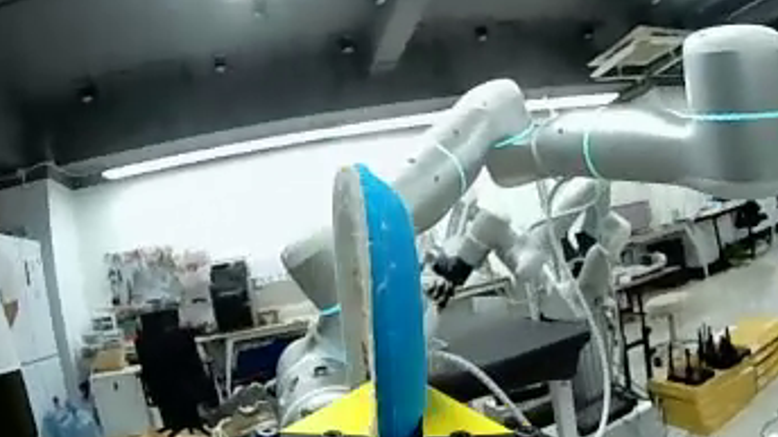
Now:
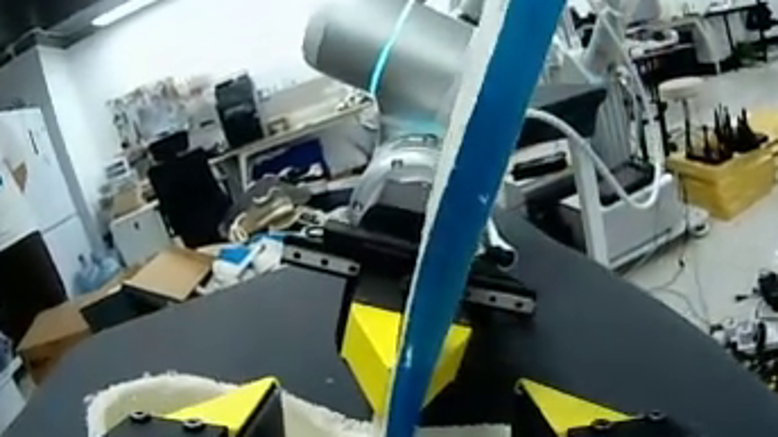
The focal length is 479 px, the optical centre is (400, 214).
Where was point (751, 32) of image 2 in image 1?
[740, 230]
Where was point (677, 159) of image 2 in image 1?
[659, 381]
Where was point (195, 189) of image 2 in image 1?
[179, 360]
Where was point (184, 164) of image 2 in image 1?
[170, 338]
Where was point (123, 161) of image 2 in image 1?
[111, 317]
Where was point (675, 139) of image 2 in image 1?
[659, 354]
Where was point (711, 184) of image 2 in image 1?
[691, 403]
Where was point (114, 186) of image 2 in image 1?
[99, 340]
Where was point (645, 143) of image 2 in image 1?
[628, 367]
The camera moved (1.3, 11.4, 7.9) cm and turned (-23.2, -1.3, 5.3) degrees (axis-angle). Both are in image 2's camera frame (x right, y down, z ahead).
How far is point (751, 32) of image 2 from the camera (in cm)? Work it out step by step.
Same point in image 1: (740, 230)
Lens distortion: too large to triangulate
Depth by eye ≈ 469.5 cm
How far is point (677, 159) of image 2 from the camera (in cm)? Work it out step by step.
Same point in image 1: (659, 381)
Lens distortion: too large to triangulate
Depth by eye ≈ 194.2 cm
